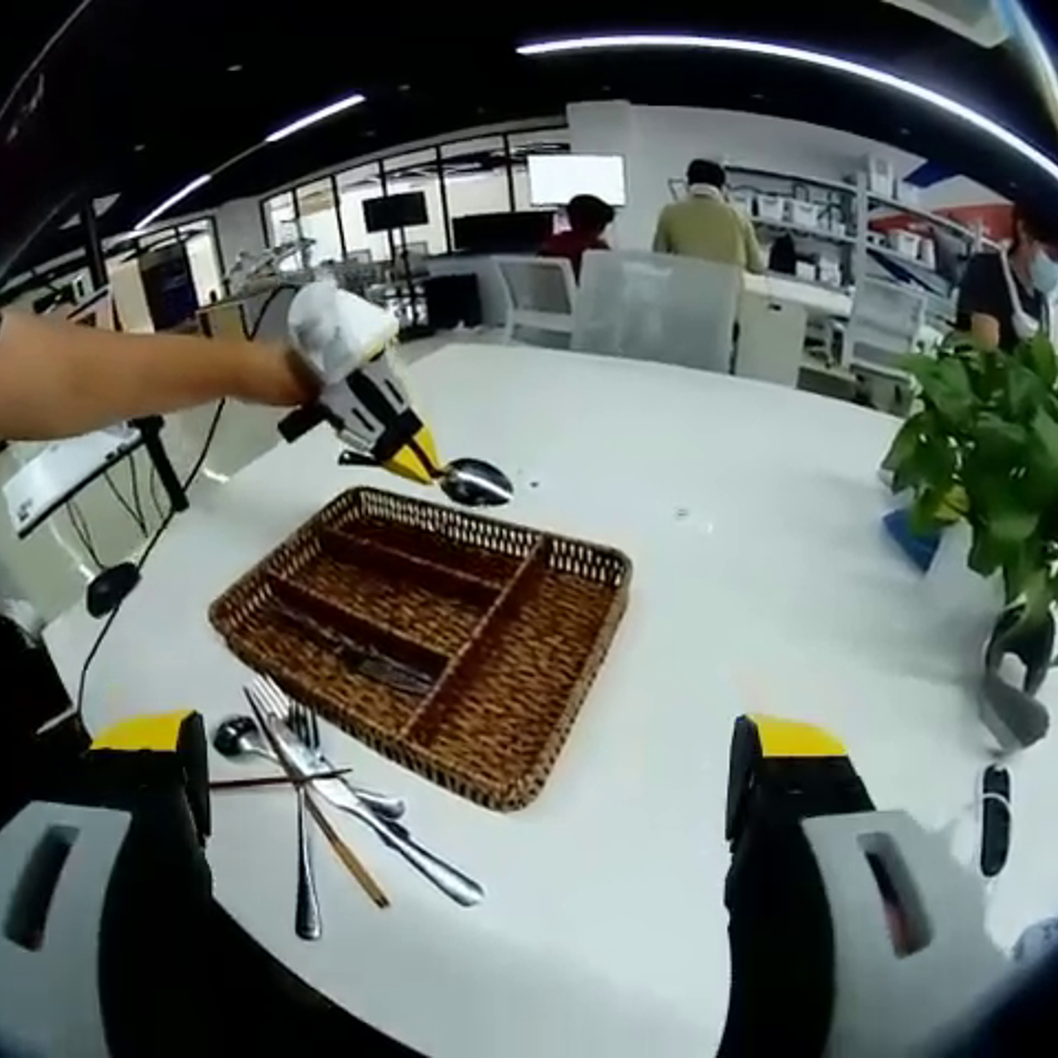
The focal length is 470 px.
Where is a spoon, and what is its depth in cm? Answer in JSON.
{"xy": [474, 479], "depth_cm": 41.2}
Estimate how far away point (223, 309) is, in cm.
434.8
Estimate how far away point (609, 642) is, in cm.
37.5
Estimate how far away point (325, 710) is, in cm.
34.7
